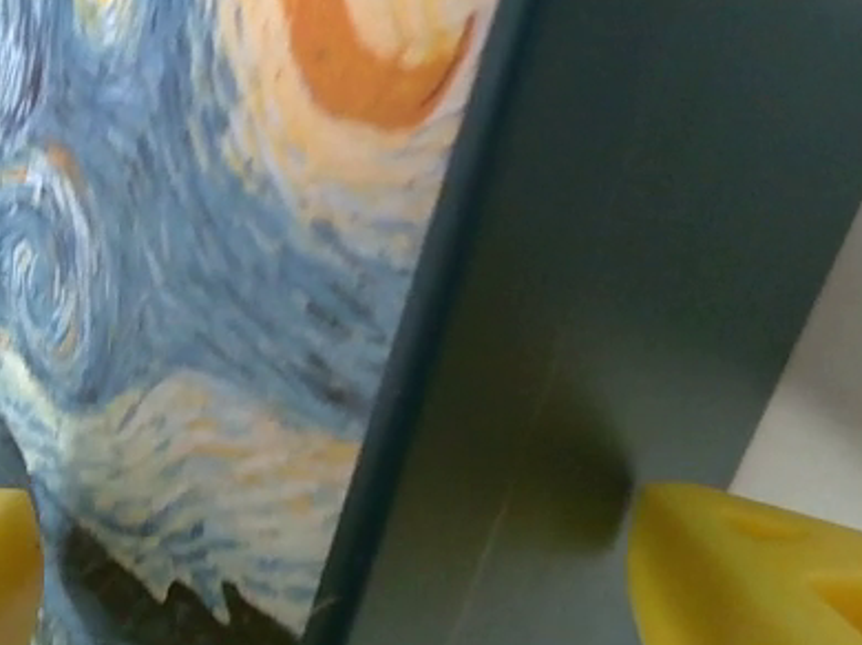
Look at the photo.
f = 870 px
sideways alignment to the Starry Night box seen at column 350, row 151:
Right 0.1cm
wrist frame vert delta from the tool axis to the Starry Night box:
Up 4.8cm
